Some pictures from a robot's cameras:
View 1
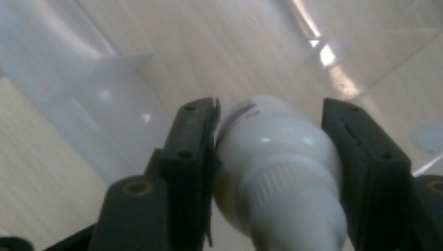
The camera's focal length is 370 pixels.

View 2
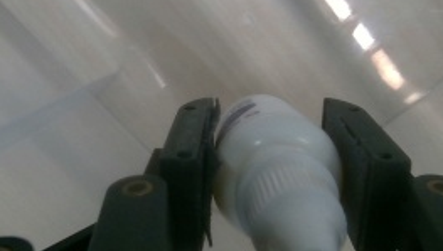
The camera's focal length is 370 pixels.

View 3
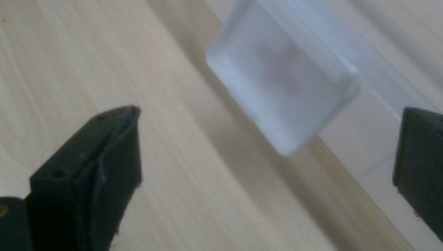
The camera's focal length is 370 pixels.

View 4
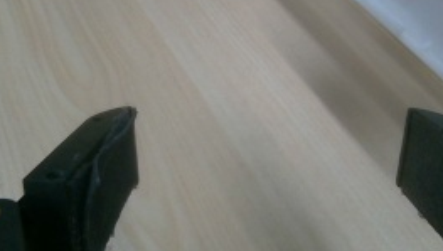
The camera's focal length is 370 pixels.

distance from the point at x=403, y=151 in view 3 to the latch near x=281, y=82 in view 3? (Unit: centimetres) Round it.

8

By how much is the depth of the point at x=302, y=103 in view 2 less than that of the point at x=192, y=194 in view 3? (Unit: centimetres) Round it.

6

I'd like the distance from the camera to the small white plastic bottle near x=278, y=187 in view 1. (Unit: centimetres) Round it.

7

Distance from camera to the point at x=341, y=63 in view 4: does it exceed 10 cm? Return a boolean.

true

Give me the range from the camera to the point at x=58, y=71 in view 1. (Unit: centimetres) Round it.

21

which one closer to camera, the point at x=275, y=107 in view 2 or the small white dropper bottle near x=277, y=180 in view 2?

small white dropper bottle near x=277, y=180 in view 2

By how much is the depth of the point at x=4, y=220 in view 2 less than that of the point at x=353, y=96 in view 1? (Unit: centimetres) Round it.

4

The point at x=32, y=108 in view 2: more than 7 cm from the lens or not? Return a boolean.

true

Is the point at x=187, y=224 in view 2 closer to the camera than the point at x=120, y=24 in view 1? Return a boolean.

true

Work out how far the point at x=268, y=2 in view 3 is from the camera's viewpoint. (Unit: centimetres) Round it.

15

